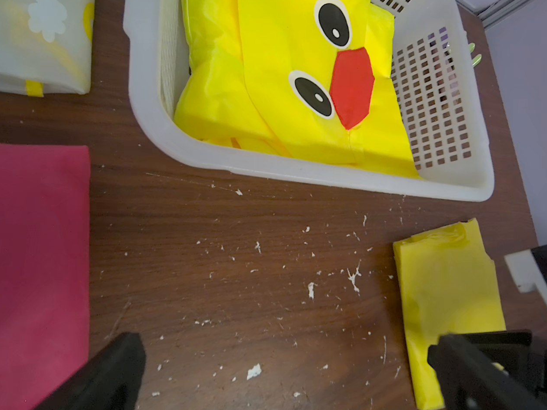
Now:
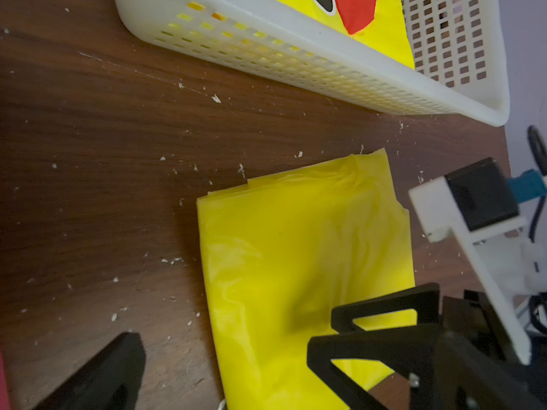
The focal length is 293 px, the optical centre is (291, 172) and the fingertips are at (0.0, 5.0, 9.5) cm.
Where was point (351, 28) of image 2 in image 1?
[348, 125]
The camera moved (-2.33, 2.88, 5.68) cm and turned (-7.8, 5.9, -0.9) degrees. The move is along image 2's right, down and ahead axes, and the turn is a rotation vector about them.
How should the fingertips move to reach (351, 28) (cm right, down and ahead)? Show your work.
Same point in image 1: (348, 125)
Lens distortion: small, but non-square pixels can throw off triangulation
Depth: about 26.4 cm
Right of the camera: about 5.4 cm
Down from the camera: about -12.1 cm
Offset = (right, down, depth) - fingertips = (5.4, -12.1, 26.4) - (0.0, 5.0, 9.5) = (5.4, -17.1, 16.9) cm
Between the fingers? no
